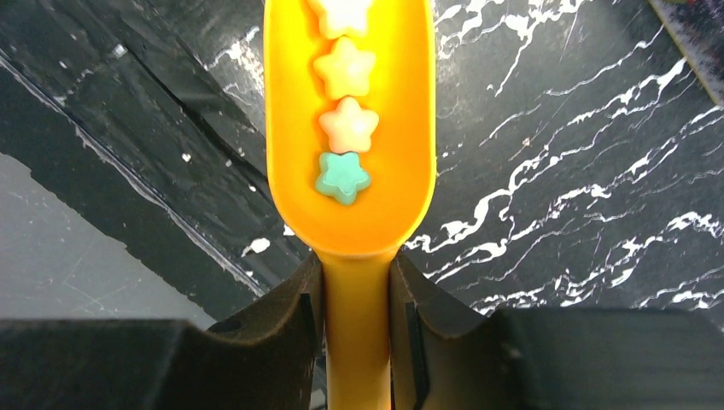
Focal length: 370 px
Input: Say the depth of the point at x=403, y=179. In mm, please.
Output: 138 millimetres
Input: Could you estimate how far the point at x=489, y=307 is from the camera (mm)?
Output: 375 millimetres
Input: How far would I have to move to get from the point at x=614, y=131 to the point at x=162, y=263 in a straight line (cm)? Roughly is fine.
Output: 39 centimetres
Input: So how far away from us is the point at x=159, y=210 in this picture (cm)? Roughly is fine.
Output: 28 centimetres
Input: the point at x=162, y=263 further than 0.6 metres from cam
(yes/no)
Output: No
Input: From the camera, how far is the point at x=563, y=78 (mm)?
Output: 271 millimetres
